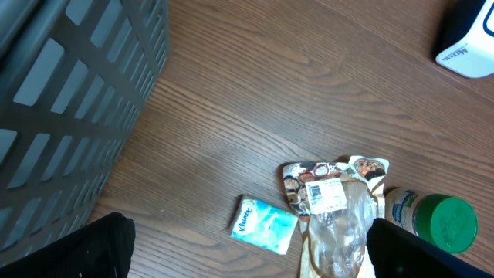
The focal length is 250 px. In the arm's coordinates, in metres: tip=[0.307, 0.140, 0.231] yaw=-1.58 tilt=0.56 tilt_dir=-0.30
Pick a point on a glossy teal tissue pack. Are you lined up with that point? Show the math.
Glossy teal tissue pack: pixel (263, 224)
Going straight down, the gripper lands at: (214, 179)
Offset right in the image ≈ 0.060 m
Offset up in the image ≈ -0.052 m
Image right, in the arm's axes = (cos(yaw), sin(yaw)) = (cos(-1.58), sin(-1.58)) = (-0.009, -1.000)
Image up, in the arm's axes = (-sin(yaw), cos(yaw)) = (1.000, -0.009)
Move = offset right × image right + offset up × image up = 0.060 × (-0.009, -1.000) + (-0.052) × (1.000, -0.009) = (-0.053, -0.060) m
New position = tip + move = (0.307, 0.140) + (-0.053, -0.060) = (0.254, 0.080) m
Length of the move = √((-0.053)² + (-0.060)²) = 0.080 m
Lined up (within 0.02 m)? 0.080 ≥ 0.02, so no
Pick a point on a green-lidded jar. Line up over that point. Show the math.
Green-lidded jar: pixel (436, 215)
Going straight down, the gripper lands at: (214, 179)
Offset right in the image ≈ 0.252 m
Offset up in the image ≈ -0.037 m
Image right, in the arm's axes = (cos(yaw), sin(yaw)) = (cos(-1.58), sin(-1.58)) = (-0.009, -1.000)
Image up, in the arm's axes = (-sin(yaw), cos(yaw)) = (1.000, -0.009)
Move = offset right × image right + offset up × image up = 0.252 × (-0.009, -1.000) + (-0.037) × (1.000, -0.009) = (-0.039, -0.252) m
New position = tip + move = (0.307, 0.140) + (-0.039, -0.252) = (0.268, -0.112) m
Length of the move = √((-0.039)² + (-0.252)²) = 0.255 m
Lined up before the move (within 0.02 m)? 0.255 ≥ 0.02, so no
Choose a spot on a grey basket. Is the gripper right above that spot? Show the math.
Grey basket: pixel (85, 46)
Going straight down, the gripper lands at: (214, 179)
Offset right in the image ≈ -0.076 m
Offset up in the image ≈ 0.081 m
Image right, in the arm's axes = (cos(yaw), sin(yaw)) = (cos(-1.58), sin(-1.58)) = (-0.009, -1.000)
Image up, in the arm's axes = (-sin(yaw), cos(yaw)) = (1.000, -0.009)
Move = offset right × image right + offset up × image up = -0.076 × (-0.009, -1.000) + 0.081 × (1.000, -0.009) = (0.082, 0.075) m
New position = tip + move = (0.307, 0.140) + (0.082, 0.075) = (0.389, 0.215) m
Length of the move = √(0.082² + 0.075²) = 0.111 m
Lined up (within 0.02 m)? 0.111 ≥ 0.02, so no
